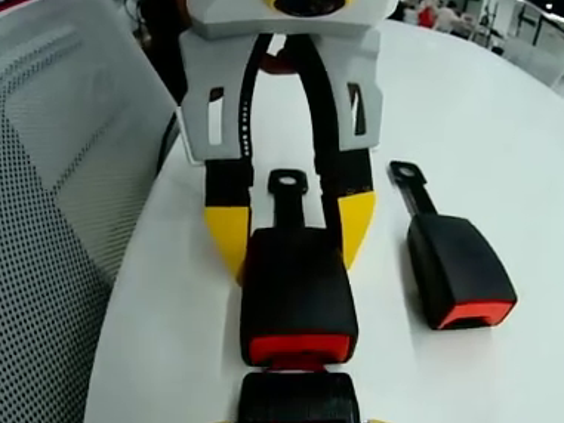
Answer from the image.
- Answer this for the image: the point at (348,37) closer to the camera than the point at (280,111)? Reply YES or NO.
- YES.
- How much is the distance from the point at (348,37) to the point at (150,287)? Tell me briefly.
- My estimate is 176 mm.
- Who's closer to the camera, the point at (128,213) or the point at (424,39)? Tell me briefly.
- The point at (128,213) is nearer the lens.
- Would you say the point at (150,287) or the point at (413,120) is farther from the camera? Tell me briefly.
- The farther one is the point at (413,120).
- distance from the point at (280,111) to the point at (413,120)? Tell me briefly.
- I'd say 159 mm.
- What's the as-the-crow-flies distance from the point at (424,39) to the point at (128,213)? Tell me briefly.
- Roughly 1078 mm.
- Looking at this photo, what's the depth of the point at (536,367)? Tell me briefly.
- The point at (536,367) sits about 131 mm away.
